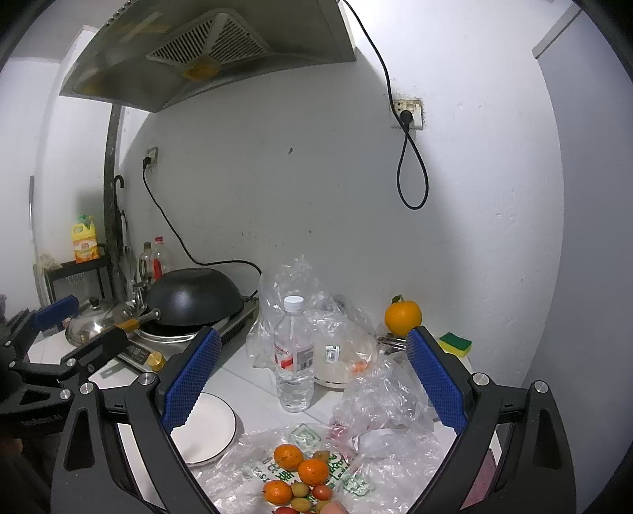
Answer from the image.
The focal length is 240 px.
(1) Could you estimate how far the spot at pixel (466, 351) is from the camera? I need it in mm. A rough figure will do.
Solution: 523 mm
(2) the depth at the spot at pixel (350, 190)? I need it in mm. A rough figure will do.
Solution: 631 mm
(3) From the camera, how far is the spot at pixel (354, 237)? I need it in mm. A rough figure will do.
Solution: 652 mm
